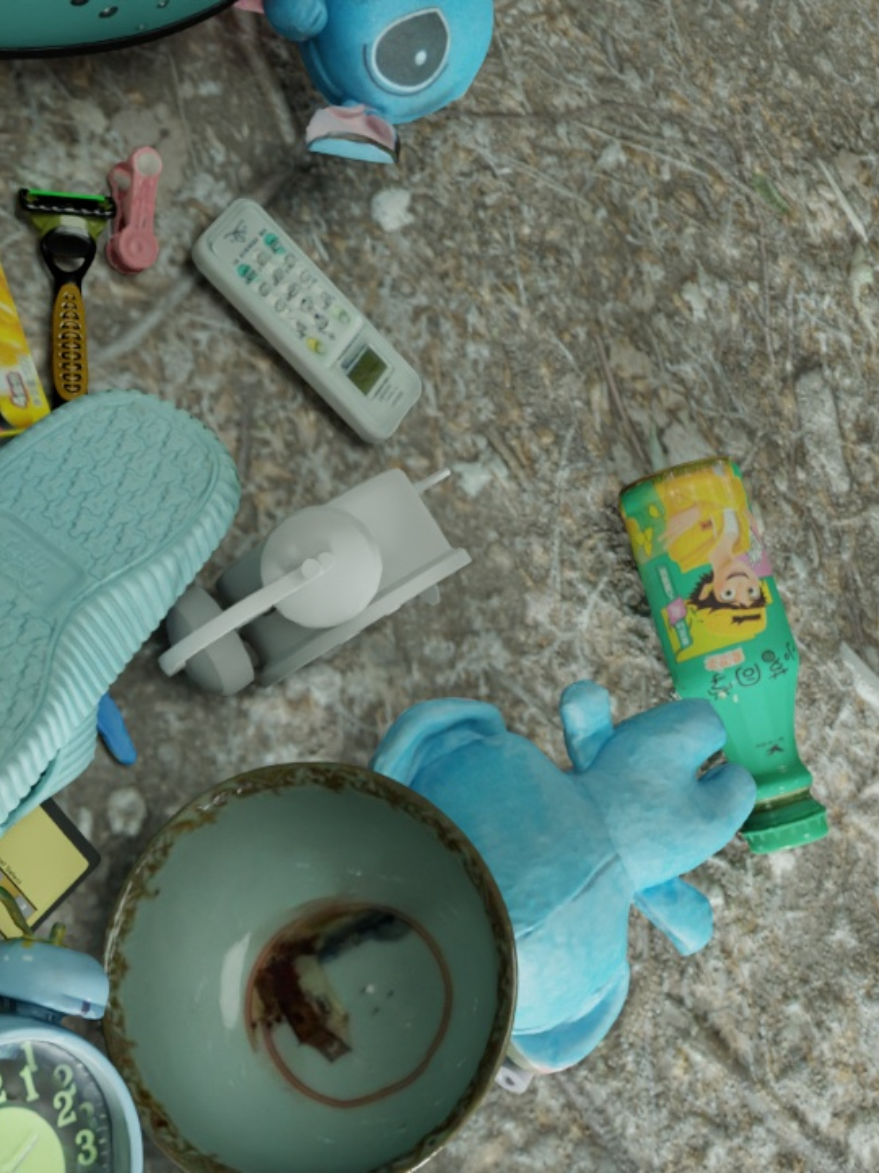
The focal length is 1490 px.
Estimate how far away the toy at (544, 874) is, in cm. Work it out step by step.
Edges: (415, 703), (589, 1053)
Real span ~ 17.7 cm
Span in pixels = sqrt((589 - 415)**2 + (1053 - 703)**2) = 391 px
Distance from the camera = focal length * real span / span in pixels = 1490 * 17.7 / 391 = 67.5 cm
